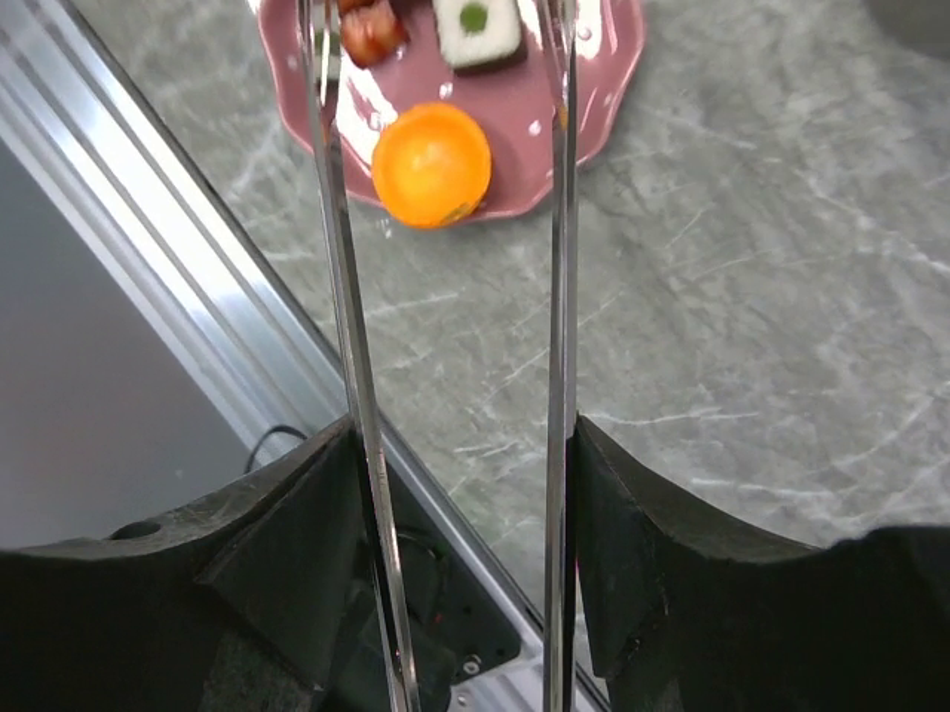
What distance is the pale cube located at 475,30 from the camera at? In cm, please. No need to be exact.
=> The range from the camera to the pale cube located at 475,30 is 28 centimetres.
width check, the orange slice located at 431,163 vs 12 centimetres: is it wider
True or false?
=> False.
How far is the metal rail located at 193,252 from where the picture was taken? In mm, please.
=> The metal rail located at 193,252 appears at a camera distance of 367 millimetres.
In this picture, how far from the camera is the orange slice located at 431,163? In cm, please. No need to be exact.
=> Along the camera's viewing axis, the orange slice located at 431,163 is 29 centimetres out.
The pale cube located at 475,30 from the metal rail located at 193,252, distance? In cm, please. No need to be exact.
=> From the pale cube located at 475,30 to the metal rail located at 193,252 it is 22 centimetres.
